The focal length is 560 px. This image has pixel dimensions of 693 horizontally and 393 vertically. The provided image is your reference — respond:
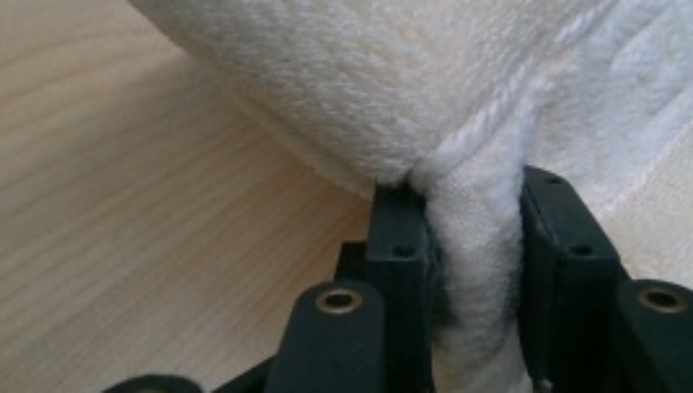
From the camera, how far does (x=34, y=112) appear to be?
7.17 inches

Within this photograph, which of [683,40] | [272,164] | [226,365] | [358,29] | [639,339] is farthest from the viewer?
[272,164]

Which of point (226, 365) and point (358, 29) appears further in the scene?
point (226, 365)

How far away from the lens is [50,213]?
0.544ft

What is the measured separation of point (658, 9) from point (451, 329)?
90mm

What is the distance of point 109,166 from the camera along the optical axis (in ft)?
0.576

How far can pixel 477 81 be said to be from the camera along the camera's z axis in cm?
9.1

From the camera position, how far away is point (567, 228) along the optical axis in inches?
3.07

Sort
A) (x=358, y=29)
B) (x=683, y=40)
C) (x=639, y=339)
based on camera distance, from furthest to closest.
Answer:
(x=683, y=40) > (x=358, y=29) > (x=639, y=339)

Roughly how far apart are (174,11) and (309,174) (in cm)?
9.8

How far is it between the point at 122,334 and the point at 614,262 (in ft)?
0.409

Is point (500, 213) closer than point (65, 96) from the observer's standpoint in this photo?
Yes

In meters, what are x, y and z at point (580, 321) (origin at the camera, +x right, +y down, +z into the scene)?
(0.032, 0.017, 0.074)

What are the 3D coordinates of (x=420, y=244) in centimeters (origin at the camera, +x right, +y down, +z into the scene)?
(1.1, 0.7, 7.9)

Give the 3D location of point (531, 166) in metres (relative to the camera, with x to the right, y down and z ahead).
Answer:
(0.034, -0.005, 0.099)

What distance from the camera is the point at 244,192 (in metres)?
0.177

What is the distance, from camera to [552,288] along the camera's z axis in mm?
74

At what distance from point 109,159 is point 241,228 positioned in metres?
0.046

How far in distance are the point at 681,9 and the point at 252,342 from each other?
0.453ft

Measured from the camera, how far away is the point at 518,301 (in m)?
0.091

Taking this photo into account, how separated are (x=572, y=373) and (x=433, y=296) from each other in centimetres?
2.3

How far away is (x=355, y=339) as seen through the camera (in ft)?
0.207

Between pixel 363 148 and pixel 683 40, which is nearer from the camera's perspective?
pixel 363 148
